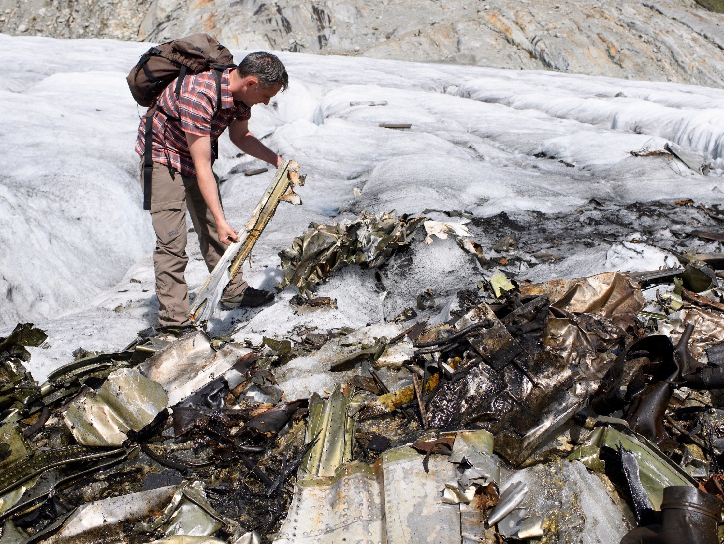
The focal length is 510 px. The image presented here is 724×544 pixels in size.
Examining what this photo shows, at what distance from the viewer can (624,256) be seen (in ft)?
13.0

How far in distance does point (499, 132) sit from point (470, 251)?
14.9 feet

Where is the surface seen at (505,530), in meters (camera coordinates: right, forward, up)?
(0.54, 1.92, -0.97)

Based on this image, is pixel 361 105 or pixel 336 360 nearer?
pixel 336 360

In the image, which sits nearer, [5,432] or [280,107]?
[5,432]

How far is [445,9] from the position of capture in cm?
2438

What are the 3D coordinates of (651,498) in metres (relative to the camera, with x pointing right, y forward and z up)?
(1.13, 1.98, -0.88)

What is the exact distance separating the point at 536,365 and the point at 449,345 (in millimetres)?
487

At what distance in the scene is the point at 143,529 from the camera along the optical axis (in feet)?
7.07

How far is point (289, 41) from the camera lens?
22938 mm

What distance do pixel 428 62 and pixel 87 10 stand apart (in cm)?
1776

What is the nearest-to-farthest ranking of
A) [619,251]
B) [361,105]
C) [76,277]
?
1. [619,251]
2. [76,277]
3. [361,105]

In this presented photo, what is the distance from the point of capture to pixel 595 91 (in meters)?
10.7

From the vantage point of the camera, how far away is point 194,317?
3.51m

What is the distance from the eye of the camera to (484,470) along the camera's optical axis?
2059 millimetres

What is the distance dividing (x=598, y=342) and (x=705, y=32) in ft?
93.5

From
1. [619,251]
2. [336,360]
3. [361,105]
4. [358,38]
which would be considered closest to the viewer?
[336,360]

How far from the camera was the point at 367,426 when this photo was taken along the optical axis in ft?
8.66

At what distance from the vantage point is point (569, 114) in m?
9.42

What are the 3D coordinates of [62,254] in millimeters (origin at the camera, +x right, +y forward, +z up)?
(-2989, 5066, 175)

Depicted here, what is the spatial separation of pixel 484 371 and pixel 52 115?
6.53 metres

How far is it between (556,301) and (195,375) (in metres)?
2.21
